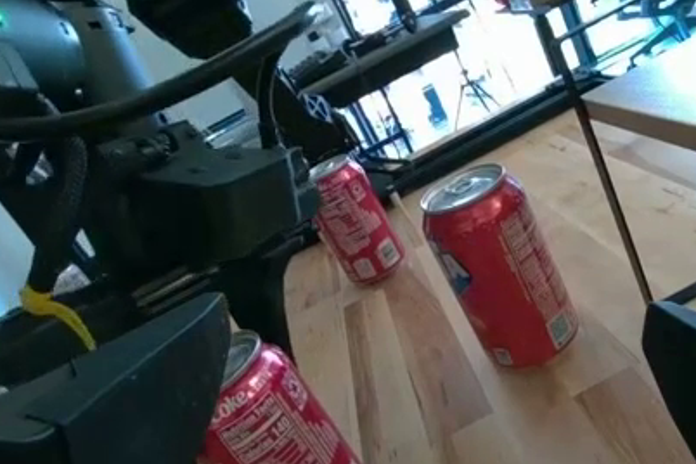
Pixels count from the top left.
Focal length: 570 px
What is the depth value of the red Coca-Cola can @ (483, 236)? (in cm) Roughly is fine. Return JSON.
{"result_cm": 32}
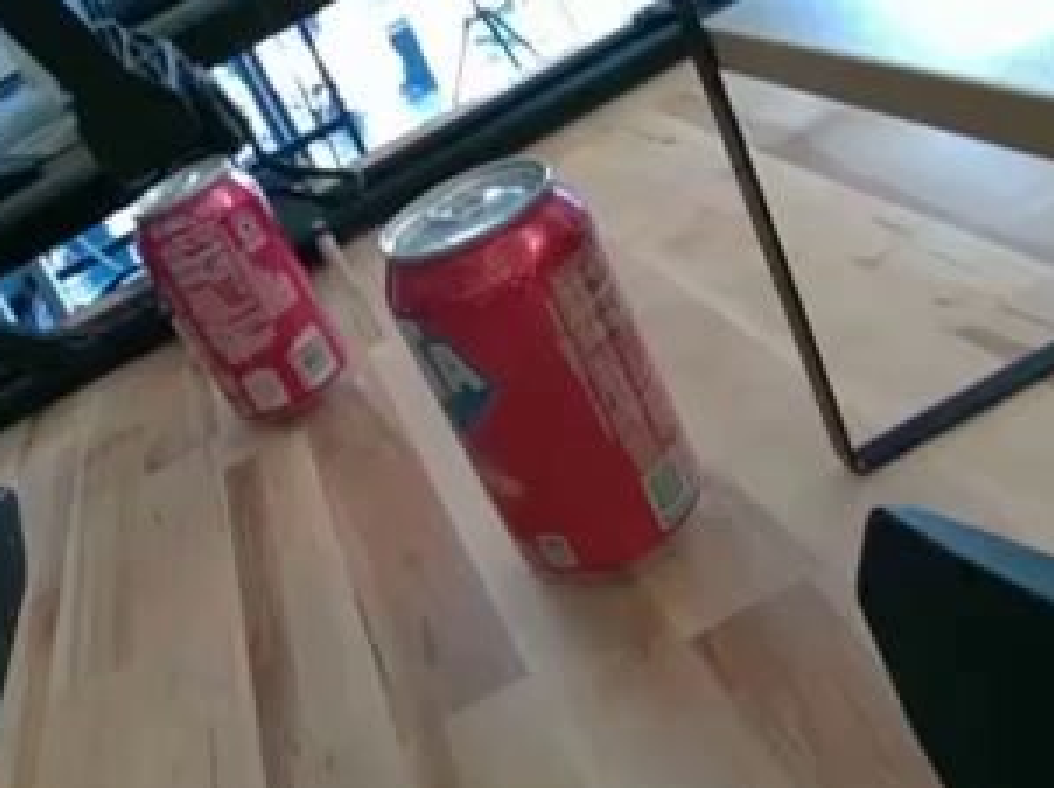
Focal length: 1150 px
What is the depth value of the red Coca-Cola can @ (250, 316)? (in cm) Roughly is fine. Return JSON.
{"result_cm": 54}
